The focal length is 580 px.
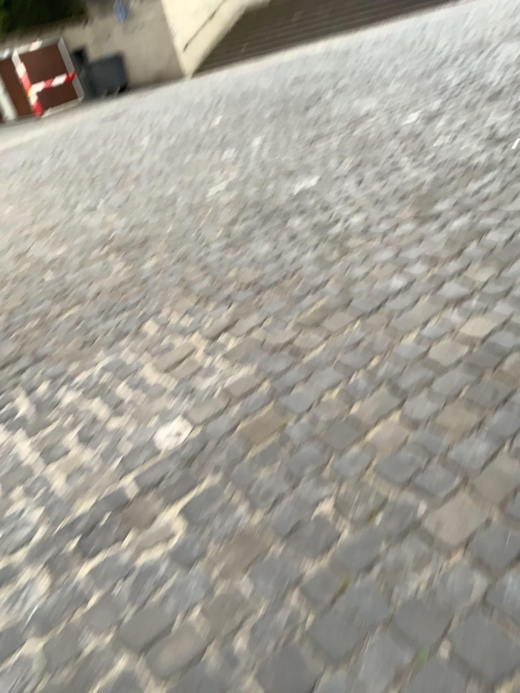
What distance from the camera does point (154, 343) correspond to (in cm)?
291

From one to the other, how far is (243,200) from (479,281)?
2359 mm

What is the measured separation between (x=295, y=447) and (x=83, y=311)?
1.99 metres

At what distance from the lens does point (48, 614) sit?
67.2 inches

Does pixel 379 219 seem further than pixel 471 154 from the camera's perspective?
No

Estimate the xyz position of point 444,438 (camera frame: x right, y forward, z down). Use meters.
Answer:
(0.58, 1.84, 0.30)

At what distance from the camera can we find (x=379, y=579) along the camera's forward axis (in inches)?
59.1

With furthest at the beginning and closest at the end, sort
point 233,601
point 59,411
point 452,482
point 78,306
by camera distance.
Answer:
point 78,306 > point 59,411 > point 452,482 > point 233,601

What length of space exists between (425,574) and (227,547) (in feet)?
1.88

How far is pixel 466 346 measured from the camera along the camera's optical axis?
2.18 m

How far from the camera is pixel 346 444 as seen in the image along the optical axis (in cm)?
194

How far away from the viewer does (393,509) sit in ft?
5.50

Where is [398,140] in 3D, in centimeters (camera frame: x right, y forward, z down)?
(112, 474, -166)

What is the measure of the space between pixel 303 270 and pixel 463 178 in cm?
129

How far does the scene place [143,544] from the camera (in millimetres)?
1822

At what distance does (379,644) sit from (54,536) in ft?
3.77

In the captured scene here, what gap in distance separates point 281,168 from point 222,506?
373 centimetres

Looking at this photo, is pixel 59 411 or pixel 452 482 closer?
pixel 452 482

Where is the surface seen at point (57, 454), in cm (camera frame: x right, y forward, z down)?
(-84, 239, 45)

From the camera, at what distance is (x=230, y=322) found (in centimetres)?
285

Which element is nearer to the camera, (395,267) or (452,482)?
(452,482)

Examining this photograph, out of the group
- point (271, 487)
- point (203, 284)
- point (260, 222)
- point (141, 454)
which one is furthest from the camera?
point (260, 222)

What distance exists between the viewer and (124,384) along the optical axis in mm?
2682
